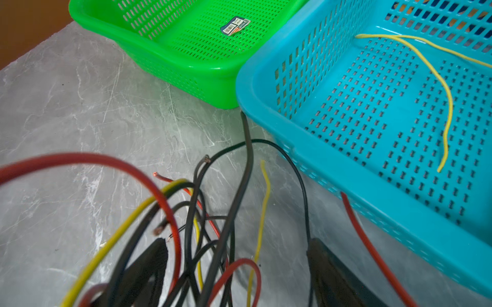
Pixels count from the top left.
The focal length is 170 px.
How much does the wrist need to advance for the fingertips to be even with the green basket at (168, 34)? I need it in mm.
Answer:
310
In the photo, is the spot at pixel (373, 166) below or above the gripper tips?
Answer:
Above
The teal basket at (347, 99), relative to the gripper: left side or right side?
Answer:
right
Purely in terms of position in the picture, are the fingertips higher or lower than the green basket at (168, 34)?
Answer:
Lower
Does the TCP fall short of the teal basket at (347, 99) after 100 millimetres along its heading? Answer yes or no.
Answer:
Yes
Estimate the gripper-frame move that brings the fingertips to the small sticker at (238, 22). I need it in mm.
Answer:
7 to the left; 142 up; 323 forward
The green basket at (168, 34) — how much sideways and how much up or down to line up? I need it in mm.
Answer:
137 to the left; 124 up
